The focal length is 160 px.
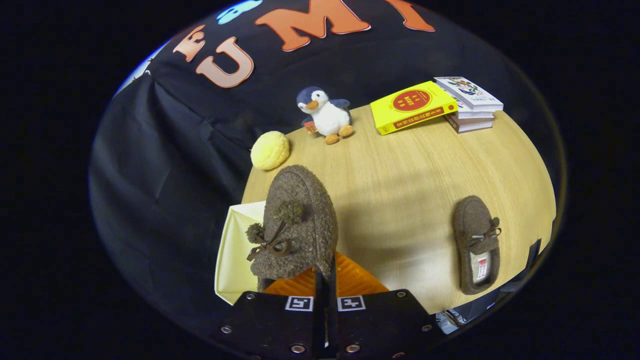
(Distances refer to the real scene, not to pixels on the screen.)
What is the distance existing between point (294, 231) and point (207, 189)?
95.5cm

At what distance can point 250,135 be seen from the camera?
923 millimetres

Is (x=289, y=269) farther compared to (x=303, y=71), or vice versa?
(x=303, y=71)

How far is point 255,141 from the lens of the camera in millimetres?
960

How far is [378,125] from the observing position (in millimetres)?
431

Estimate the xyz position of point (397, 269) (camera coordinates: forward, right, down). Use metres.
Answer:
(0.273, 0.148, 0.196)

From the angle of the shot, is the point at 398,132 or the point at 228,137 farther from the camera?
the point at 228,137

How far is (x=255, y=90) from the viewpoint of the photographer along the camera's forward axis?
59.9 cm

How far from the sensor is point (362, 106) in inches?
22.59

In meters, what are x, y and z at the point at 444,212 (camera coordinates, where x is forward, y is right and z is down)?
(0.278, 0.253, 0.063)

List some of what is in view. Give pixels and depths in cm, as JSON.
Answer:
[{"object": "open pale box", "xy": [232, 250], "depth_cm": 30.4}]

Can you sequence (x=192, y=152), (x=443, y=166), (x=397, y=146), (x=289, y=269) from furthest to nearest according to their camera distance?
(x=192, y=152), (x=397, y=146), (x=443, y=166), (x=289, y=269)

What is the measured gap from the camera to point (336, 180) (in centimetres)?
45.5

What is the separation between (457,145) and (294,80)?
660 mm

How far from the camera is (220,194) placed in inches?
34.73

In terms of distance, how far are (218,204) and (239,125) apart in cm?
56.7

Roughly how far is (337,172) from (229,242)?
355 mm

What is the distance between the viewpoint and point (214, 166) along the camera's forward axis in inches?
33.88
